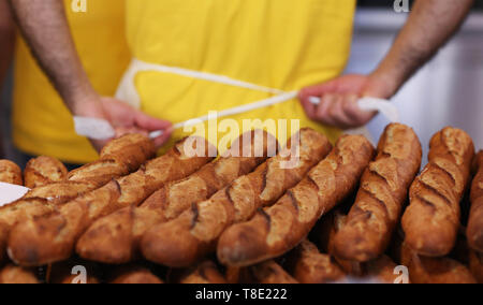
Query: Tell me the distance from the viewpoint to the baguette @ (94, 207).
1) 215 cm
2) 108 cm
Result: 2)
